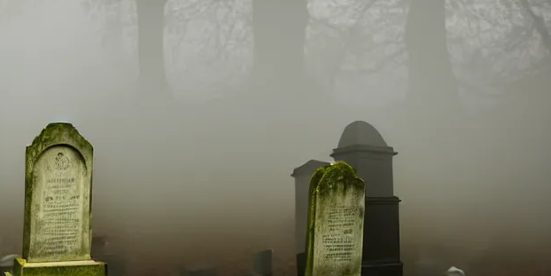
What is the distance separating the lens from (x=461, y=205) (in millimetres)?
24815

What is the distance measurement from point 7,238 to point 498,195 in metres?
18.7

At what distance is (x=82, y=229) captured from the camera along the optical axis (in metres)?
7.74

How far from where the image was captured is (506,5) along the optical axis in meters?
28.1

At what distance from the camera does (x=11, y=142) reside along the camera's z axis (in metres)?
24.7

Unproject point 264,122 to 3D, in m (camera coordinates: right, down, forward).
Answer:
(-0.51, -0.71, 29.28)

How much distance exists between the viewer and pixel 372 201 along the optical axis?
11.2 metres

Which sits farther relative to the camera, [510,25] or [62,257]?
[510,25]

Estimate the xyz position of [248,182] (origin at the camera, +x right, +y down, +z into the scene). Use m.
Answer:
(-1.18, 1.96, 27.20)

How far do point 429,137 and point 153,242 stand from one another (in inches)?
594

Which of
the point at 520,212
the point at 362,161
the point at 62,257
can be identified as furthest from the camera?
the point at 520,212

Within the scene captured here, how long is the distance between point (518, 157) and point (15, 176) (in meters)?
21.2

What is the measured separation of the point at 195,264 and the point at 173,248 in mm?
4021

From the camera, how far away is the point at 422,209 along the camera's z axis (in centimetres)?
2477

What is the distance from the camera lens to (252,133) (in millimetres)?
29053

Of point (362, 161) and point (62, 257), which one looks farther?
point (362, 161)

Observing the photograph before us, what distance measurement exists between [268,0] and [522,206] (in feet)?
48.2

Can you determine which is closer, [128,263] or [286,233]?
[128,263]

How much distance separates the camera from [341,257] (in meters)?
9.03

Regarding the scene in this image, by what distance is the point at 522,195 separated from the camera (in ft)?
82.5

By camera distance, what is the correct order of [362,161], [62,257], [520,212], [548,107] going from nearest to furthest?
[62,257] < [362,161] < [520,212] < [548,107]

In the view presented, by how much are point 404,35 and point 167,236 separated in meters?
15.5

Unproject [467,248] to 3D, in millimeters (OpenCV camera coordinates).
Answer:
(6074, 3504, 19074)
